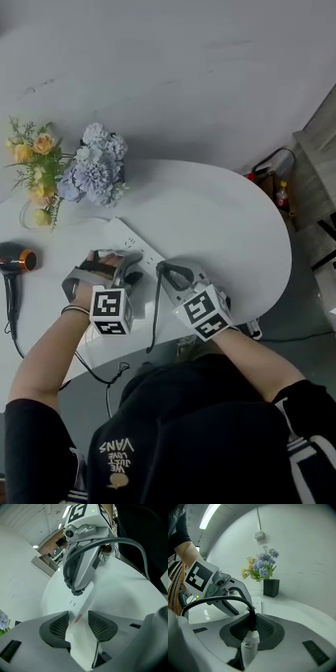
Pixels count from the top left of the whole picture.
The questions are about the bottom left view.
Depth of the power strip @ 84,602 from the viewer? Looks like 10.5 centimetres.
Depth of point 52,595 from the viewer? Looks like 22.2 centimetres.
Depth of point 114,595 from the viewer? Looks like 11.4 centimetres.
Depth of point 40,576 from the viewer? Looks like 54.0 centimetres.
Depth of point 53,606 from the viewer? Looks like 18.0 centimetres.
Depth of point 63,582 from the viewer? Looks like 23.0 centimetres.
